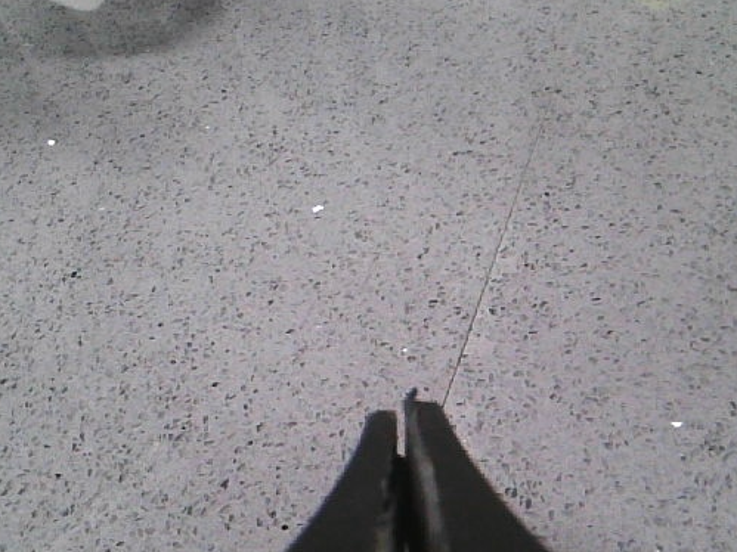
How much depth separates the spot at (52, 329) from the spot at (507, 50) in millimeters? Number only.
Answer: 55
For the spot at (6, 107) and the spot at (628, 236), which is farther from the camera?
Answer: spot at (6, 107)
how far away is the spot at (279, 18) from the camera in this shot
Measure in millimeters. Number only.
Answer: 387
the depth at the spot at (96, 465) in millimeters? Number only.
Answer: 243
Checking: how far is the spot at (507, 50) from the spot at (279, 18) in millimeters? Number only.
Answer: 126
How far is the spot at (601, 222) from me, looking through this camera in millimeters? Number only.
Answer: 267
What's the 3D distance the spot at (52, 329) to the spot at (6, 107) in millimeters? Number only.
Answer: 156
